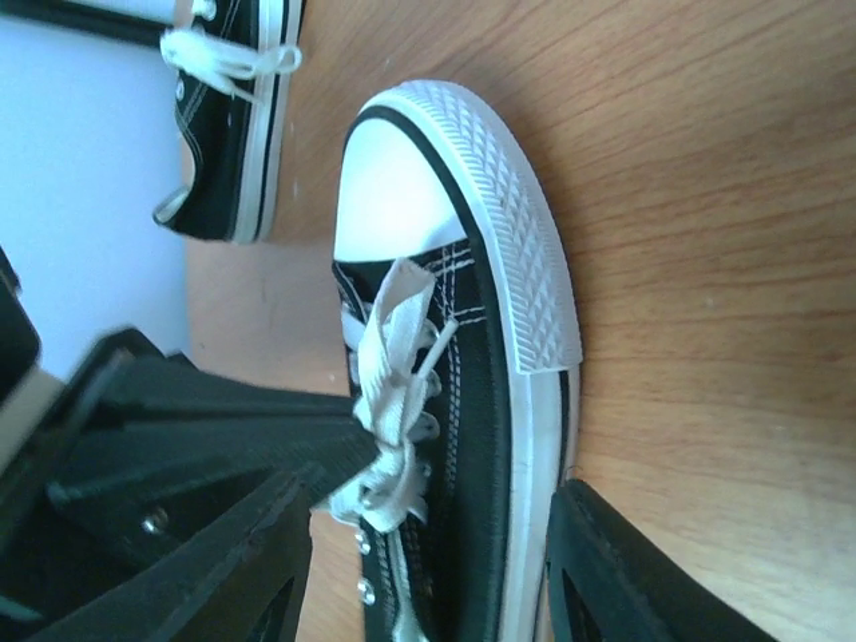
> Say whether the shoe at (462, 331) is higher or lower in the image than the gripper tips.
Higher
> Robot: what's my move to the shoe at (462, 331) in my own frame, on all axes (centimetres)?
Right 0.7 cm, up 0.8 cm and forward 5.4 cm
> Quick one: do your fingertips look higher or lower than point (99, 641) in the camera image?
Higher
